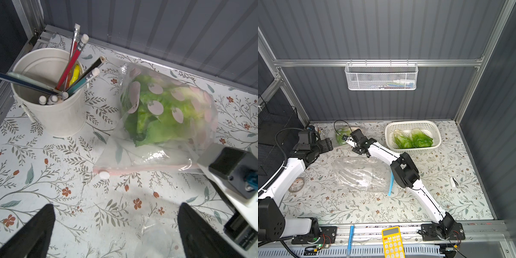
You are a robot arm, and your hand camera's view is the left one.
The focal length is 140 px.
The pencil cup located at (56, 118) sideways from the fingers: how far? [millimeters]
left: 88mm
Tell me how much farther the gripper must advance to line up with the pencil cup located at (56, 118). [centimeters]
13.6cm
